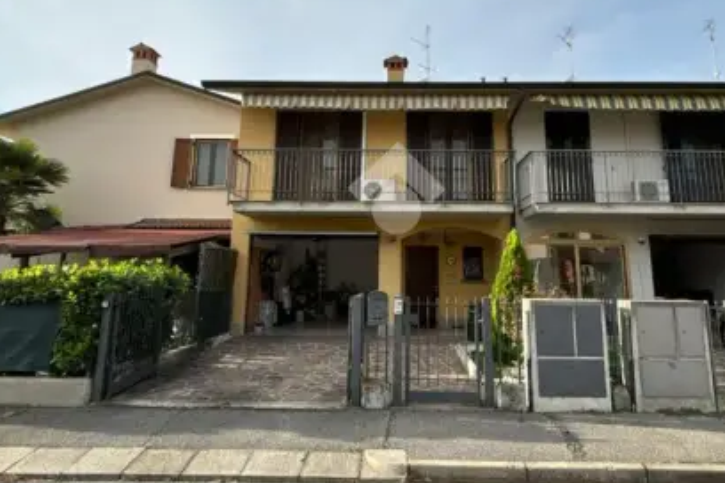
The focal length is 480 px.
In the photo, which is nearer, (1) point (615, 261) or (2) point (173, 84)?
(1) point (615, 261)

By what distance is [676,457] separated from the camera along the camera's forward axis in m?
4.80

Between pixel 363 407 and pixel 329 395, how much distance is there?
0.83 metres

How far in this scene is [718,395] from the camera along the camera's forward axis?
243 inches

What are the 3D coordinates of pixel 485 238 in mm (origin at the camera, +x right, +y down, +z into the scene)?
(3601, -126, 13817)

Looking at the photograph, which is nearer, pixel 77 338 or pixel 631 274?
pixel 77 338

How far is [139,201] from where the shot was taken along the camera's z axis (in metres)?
15.1

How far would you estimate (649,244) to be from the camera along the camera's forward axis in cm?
1237

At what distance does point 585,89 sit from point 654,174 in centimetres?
289

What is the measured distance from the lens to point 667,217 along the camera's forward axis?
37.4 feet

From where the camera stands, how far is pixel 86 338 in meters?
7.04

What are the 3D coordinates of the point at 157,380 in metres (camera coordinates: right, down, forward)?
(-3.20, 2.14, 8.20)

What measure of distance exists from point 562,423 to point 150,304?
20.5 ft

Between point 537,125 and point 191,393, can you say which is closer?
point 191,393

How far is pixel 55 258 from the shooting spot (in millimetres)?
14986

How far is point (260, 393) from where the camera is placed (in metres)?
7.43

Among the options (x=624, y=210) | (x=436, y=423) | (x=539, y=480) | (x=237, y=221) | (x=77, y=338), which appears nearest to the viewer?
(x=539, y=480)

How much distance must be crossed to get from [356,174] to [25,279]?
759 centimetres

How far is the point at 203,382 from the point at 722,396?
7371mm

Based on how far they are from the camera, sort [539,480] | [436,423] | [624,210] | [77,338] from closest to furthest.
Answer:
[539,480] < [436,423] < [77,338] < [624,210]

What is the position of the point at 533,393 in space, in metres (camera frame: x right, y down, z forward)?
(2.24, 1.93, 6.38)

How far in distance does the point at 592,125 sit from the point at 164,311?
10999mm

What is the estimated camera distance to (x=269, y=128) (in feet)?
42.9
